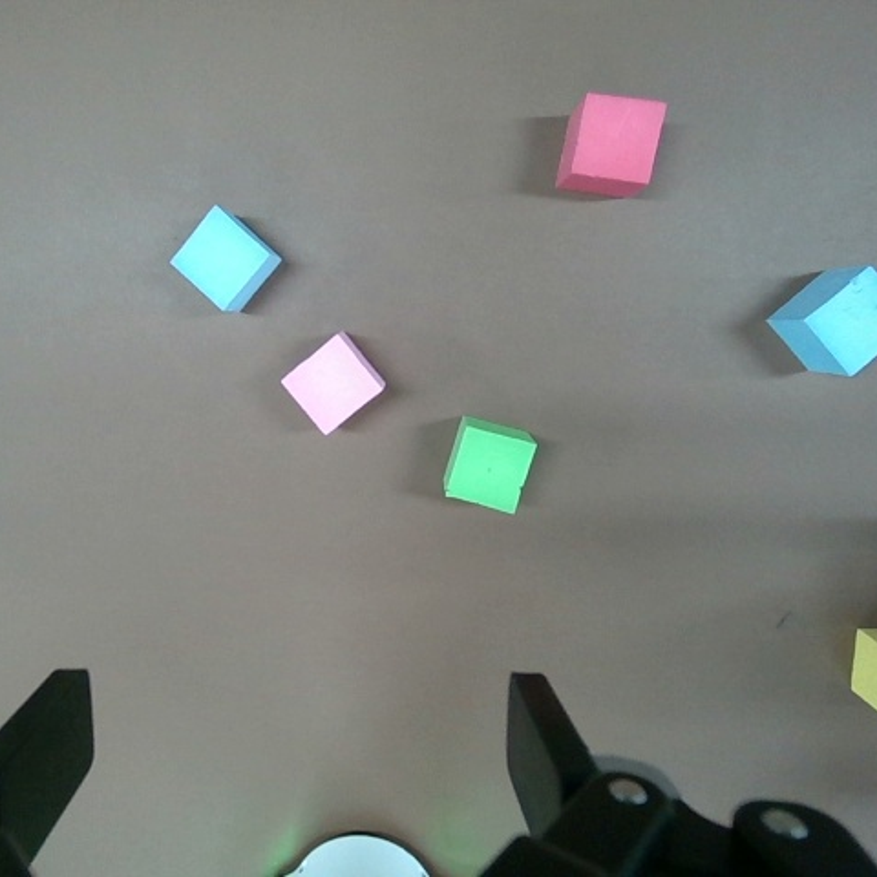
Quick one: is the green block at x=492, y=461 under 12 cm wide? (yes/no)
Yes.
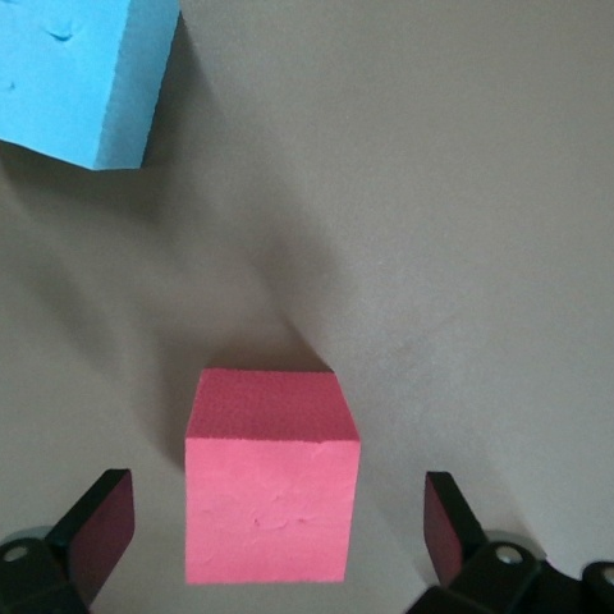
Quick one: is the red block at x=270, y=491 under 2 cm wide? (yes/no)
No.
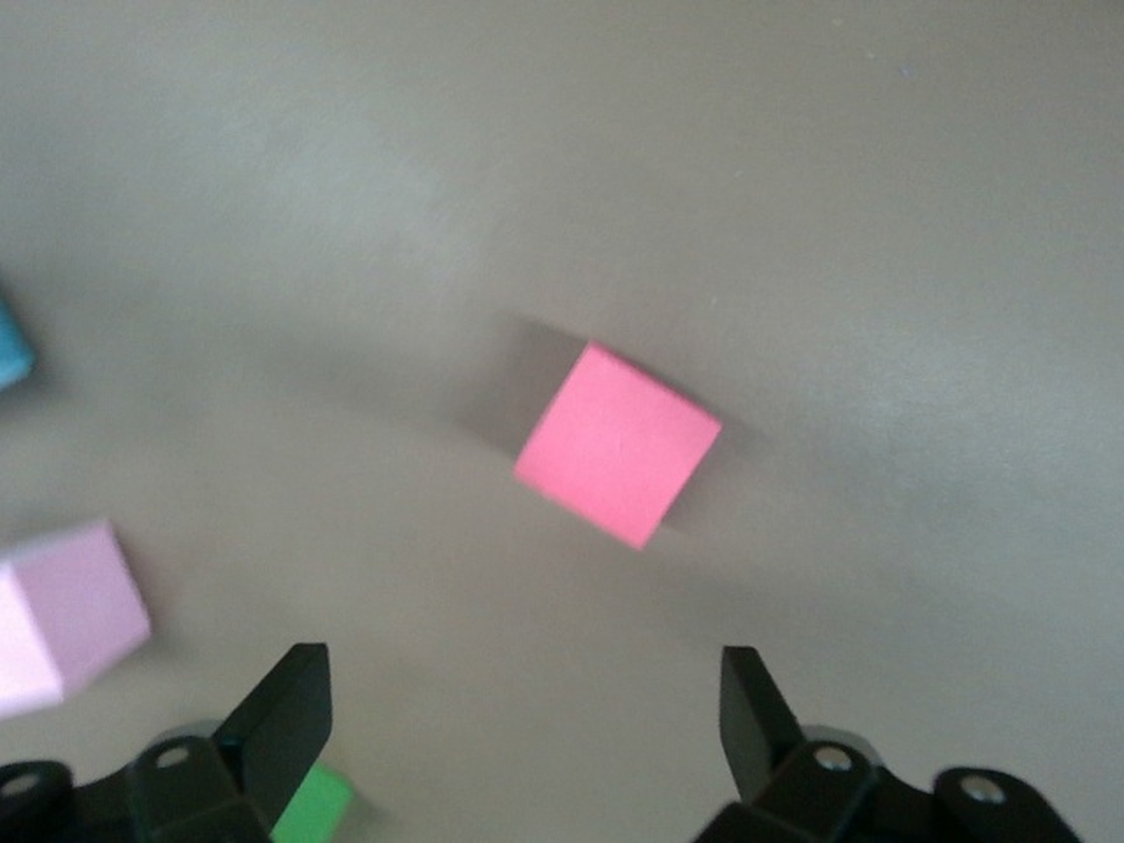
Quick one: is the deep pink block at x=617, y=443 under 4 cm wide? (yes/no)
No.
